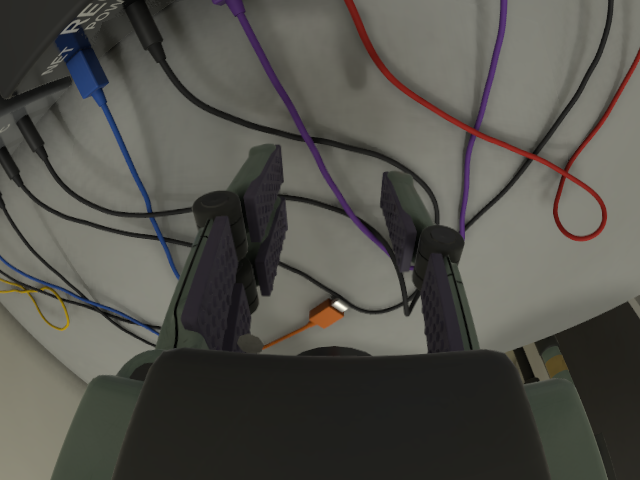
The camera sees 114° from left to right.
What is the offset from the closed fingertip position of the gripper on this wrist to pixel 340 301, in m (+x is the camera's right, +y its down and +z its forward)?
(0.013, 0.069, 0.156)

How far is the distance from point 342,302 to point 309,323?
0.044m

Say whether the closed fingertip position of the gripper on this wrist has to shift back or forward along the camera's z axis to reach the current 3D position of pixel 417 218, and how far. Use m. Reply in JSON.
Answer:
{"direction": "back", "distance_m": 0.025}

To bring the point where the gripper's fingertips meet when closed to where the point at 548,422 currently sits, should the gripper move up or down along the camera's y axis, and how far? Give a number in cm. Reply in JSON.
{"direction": "down", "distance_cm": 4.0}

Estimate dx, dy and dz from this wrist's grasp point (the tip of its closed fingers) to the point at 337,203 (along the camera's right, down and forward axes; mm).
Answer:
(8, -14, 105)

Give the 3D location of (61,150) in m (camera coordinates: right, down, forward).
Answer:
(-0.226, -0.078, 0.211)

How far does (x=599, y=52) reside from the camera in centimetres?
12.9

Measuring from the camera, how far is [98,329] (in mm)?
362

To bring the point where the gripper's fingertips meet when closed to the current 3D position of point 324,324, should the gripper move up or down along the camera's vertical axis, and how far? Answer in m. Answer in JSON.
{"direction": "down", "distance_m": 0.094}

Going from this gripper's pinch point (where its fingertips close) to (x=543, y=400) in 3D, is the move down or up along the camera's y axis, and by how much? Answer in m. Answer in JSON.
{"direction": "down", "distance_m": 0.037}

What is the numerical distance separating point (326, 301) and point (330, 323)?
24mm

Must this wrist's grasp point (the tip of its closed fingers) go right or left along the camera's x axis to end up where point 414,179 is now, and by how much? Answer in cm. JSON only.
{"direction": "right", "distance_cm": 6.2}

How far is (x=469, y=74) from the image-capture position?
17.5 centimetres

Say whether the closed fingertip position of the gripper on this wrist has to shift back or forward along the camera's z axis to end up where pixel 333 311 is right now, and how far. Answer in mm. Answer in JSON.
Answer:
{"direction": "forward", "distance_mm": 157}

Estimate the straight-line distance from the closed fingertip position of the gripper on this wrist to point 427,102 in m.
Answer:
0.102

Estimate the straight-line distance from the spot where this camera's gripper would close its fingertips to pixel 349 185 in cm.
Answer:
10.1

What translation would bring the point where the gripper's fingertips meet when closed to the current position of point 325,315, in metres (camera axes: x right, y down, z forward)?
(0.000, 0.083, 0.161)

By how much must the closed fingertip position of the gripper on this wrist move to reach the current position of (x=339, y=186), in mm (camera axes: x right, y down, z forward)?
(9, -25, 97)

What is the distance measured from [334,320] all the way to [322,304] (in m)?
0.020

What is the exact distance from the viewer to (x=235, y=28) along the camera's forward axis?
0.165 metres
